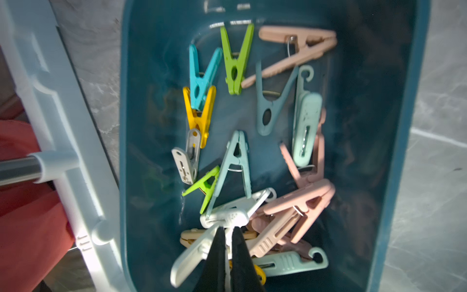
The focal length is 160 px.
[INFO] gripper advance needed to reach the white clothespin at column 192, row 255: 0.011 m.
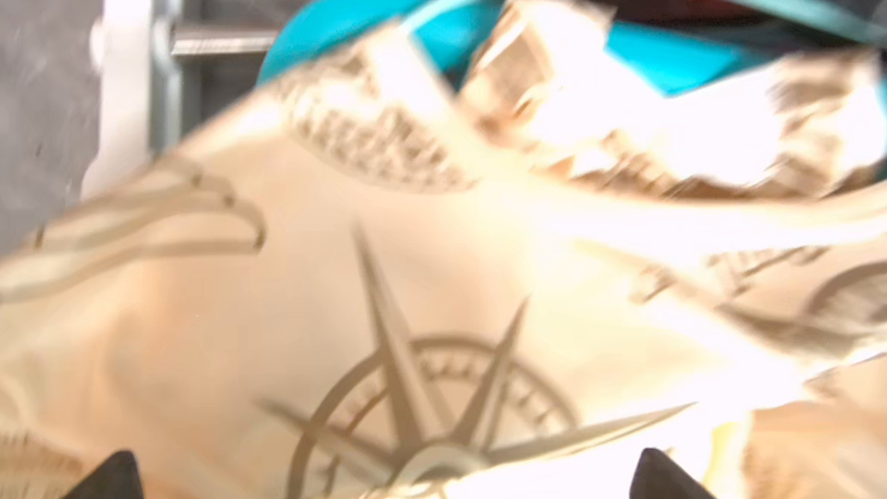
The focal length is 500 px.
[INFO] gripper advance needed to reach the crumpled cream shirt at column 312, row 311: 0.034 m.
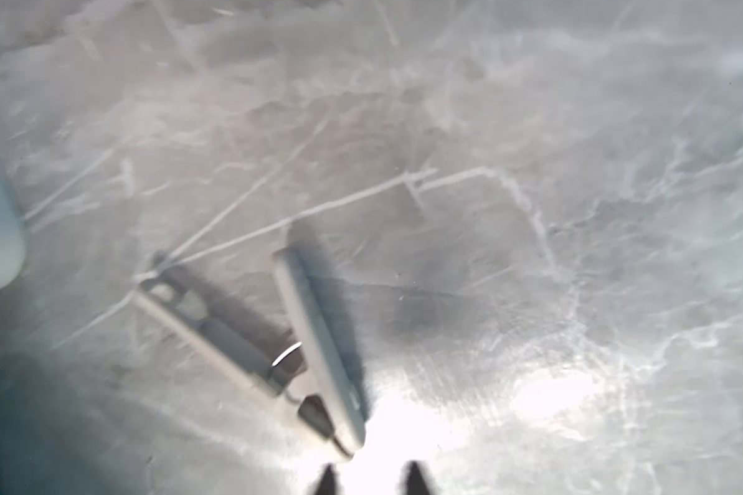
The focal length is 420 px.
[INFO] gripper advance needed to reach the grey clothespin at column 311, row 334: 0.039 m.
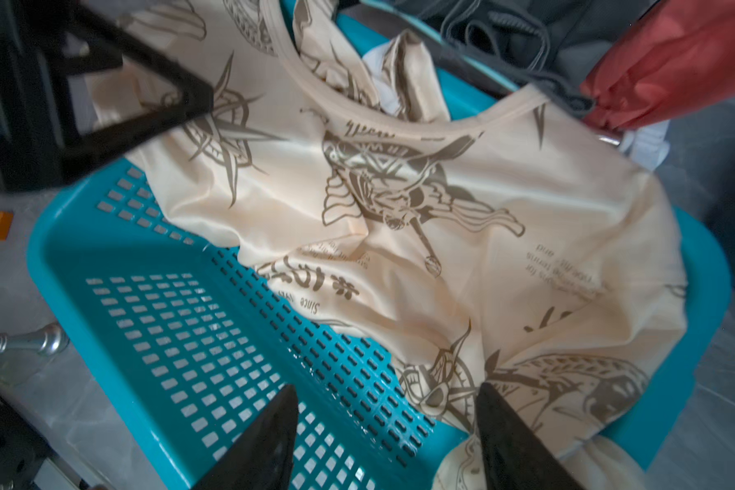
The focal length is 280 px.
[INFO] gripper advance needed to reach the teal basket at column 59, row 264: 0.098 m.
